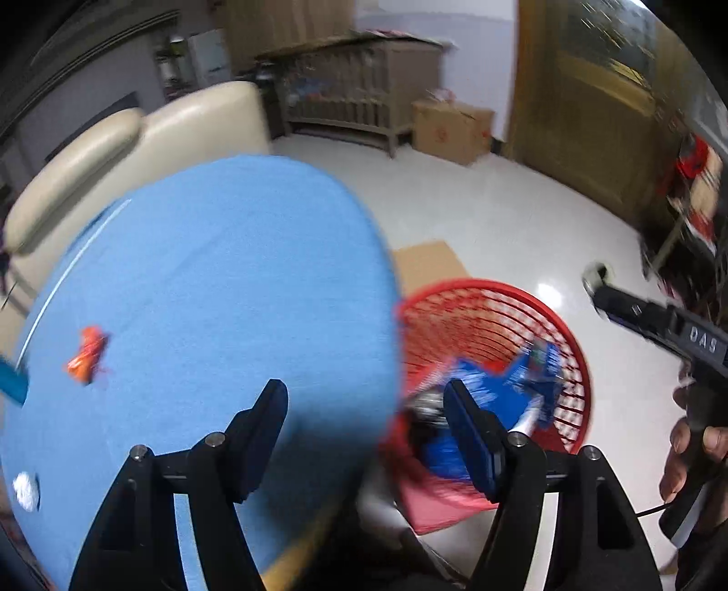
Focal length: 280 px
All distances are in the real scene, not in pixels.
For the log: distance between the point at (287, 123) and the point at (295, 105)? 29.6 centimetres.
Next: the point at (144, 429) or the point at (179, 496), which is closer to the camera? The point at (179, 496).
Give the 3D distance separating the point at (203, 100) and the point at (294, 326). 76.9 centimetres.
